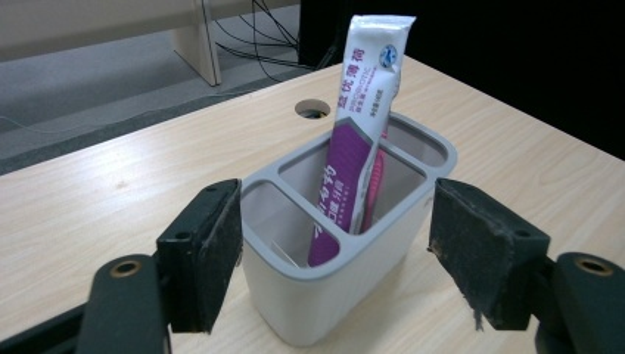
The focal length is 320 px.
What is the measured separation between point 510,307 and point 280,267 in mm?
97

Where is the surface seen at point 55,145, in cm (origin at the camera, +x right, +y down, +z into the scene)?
(-105.1, -13.1, 129.4)

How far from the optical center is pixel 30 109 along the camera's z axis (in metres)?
1.448

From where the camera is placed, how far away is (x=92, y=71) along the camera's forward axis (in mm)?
1732

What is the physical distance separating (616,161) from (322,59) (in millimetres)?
1317

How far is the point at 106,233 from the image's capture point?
285 millimetres

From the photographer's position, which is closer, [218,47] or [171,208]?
[171,208]

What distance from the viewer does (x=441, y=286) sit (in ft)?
0.880

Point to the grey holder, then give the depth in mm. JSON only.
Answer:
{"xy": [347, 244], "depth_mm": 158}

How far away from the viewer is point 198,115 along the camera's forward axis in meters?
0.421

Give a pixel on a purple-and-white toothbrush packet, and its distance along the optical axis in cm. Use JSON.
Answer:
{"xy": [361, 126], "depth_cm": 19.7}

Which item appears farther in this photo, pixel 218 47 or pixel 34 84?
pixel 218 47

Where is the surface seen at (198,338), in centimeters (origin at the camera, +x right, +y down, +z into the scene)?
(-8.2, 11.6, 22.8)

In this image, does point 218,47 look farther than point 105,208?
Yes

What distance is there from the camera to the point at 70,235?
0.921ft

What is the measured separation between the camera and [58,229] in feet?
0.935

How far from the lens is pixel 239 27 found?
201.2cm

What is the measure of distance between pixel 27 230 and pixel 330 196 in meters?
0.276

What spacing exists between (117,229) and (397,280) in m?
0.253
